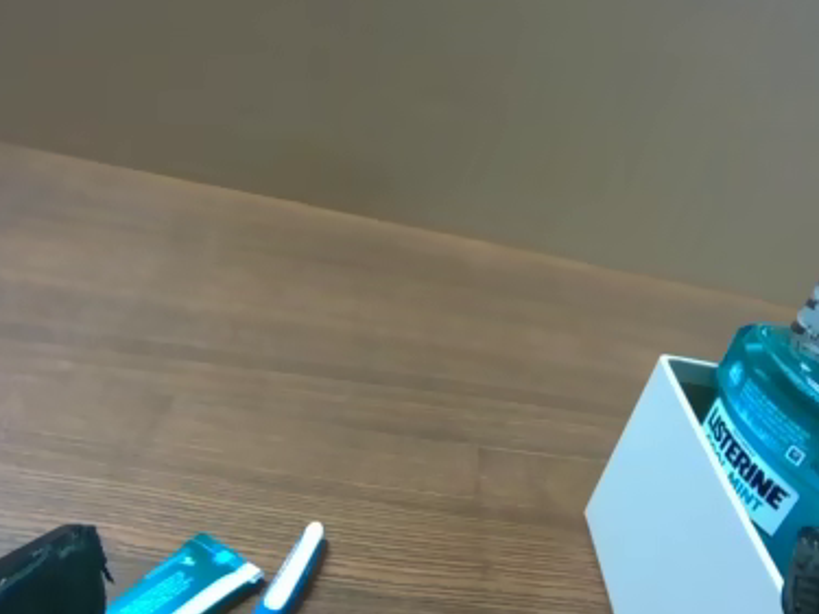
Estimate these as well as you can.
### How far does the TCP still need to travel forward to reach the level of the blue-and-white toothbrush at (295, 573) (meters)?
0.133 meters.

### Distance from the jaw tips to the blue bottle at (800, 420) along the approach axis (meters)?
That'd be 0.140 meters.

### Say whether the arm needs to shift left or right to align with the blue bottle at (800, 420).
Looks like right.

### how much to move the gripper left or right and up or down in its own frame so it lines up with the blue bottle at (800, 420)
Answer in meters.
The gripper should go 0.127 meters right and 0.075 meters down.

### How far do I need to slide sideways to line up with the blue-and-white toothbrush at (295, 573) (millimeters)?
60 millimeters left, more or less.

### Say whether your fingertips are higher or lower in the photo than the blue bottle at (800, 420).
The fingertips are lower in the photo.

